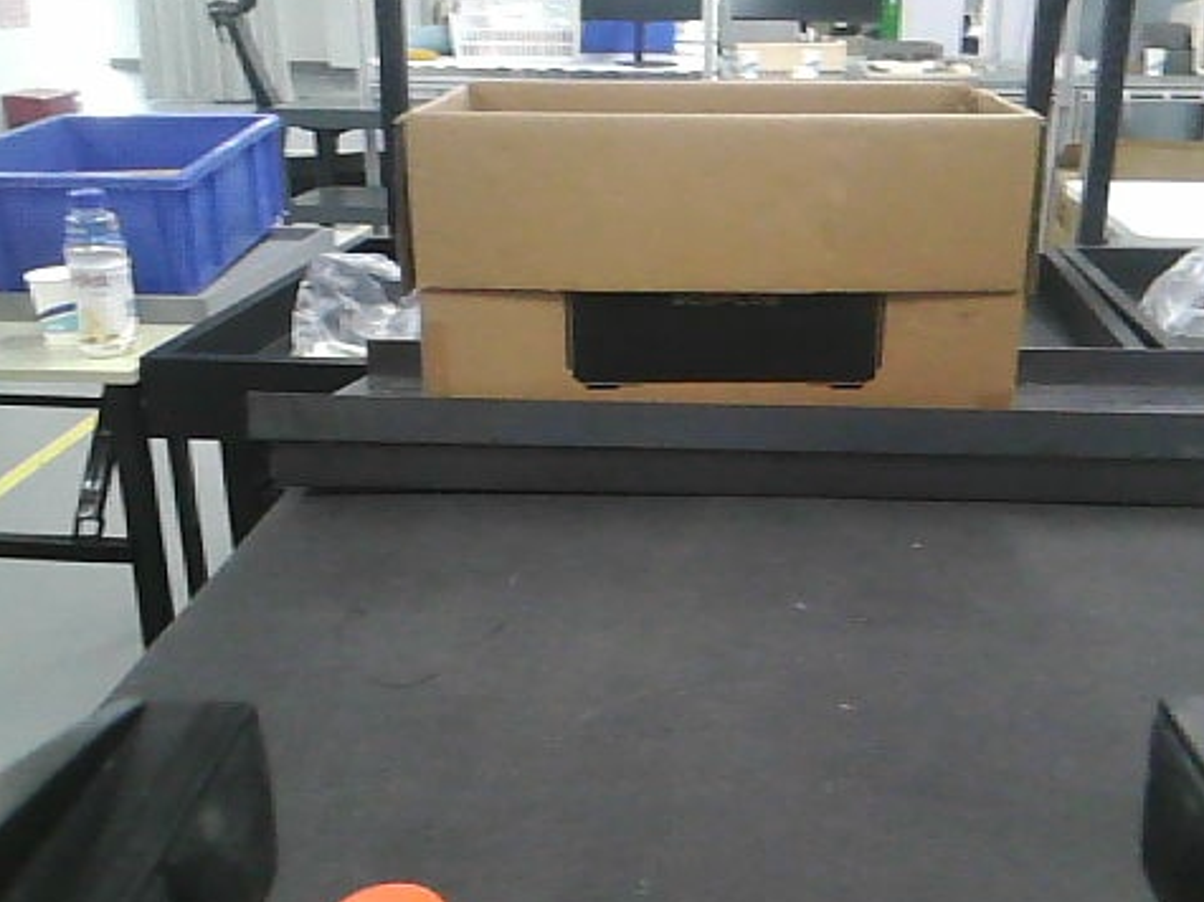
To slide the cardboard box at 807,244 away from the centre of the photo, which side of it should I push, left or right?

left

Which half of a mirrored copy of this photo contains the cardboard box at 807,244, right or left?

left

